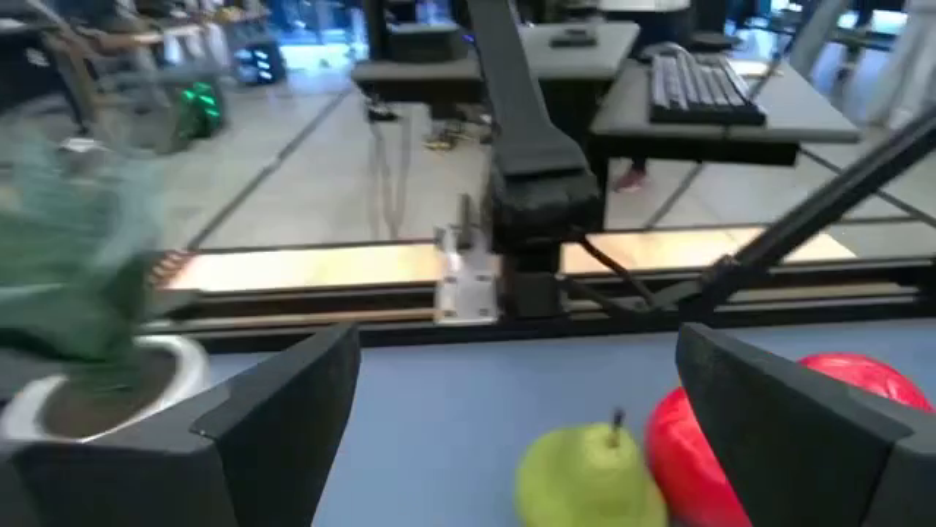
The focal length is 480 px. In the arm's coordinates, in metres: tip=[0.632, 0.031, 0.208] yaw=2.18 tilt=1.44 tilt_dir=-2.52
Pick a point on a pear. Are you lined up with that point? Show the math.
Pear: at (587, 485)
Going straight down, the gripper lands: below the picture
Offset right in the picture ~ 0.036 m
Offset up in the picture ~ 0.067 m
Picture right, in the arm's axes = (cos(yaw), sin(yaw)) = (cos(2.18), sin(2.18)) = (-0.572, 0.820)
Picture up, in the arm's axes = (-sin(yaw), cos(yaw)) = (-0.820, -0.572)
Move = offset right * picture right + offset up * picture up = 0.036 * (-0.572, 0.820) + 0.067 * (-0.820, -0.572) = (-0.076, -0.009) m
New position = tip + move = (0.632, 0.031) + (-0.076, -0.009) = (0.556, 0.022) m
Length of the move = sqrt((-0.076)**2 + (-0.009)**2) = 0.077 m
Lined up (within 0.02 m)? 0.077 >= 0.02, so no
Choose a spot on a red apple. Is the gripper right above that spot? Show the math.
Red apple: at (699, 496)
Going straight down, the gripper lands: below the picture
Offset right in the picture ~ 0.094 m
Offset up in the picture ~ 0.071 m
Picture right, in the arm's axes = (cos(yaw), sin(yaw)) = (cos(2.18), sin(2.18)) = (-0.572, 0.820)
Picture up, in the arm's axes = (-sin(yaw), cos(yaw)) = (-0.820, -0.572)
Move = offset right * picture right + offset up * picture up = 0.094 * (-0.572, 0.820) + 0.071 * (-0.820, -0.572) = (-0.112, 0.036) m
New position = tip + move = (0.632, 0.031) + (-0.112, 0.036) = (0.520, 0.067) m
Length of the move = sqrt((-0.112)**2 + 0.036**2) = 0.118 m
Lined up (within 0.02 m)? 0.118 >= 0.02, so no
